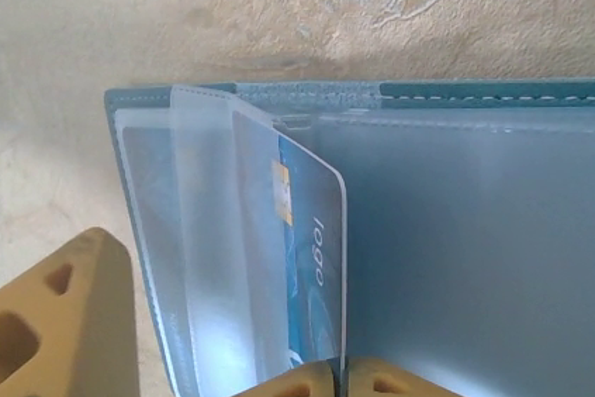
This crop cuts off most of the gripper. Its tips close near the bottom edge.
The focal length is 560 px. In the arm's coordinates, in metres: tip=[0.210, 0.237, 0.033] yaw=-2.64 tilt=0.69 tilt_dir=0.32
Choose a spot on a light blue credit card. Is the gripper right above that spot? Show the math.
Light blue credit card: at (312, 254)
Spot straight below the gripper: (404, 338)
Offset right in the picture: about -0.017 m
Offset up in the picture: about 0.015 m
Picture right, in the arm's axes = (cos(yaw), sin(yaw)) = (cos(-2.64), sin(-2.64)) = (-0.877, -0.481)
Picture up, in the arm's axes = (-sin(yaw), cos(yaw)) = (0.481, -0.877)
Move = offset right * picture right + offset up * picture up = -0.017 * (-0.877, -0.481) + 0.015 * (0.481, -0.877) = (0.022, -0.005) m
New position = tip + move = (0.210, 0.237) + (0.022, -0.005) = (0.232, 0.232) m
Length of the move = sqrt(0.022^2 + (-0.005)^2) = 0.023 m
Lined up (within 0.02 m)? 0.023 >= 0.02, so no
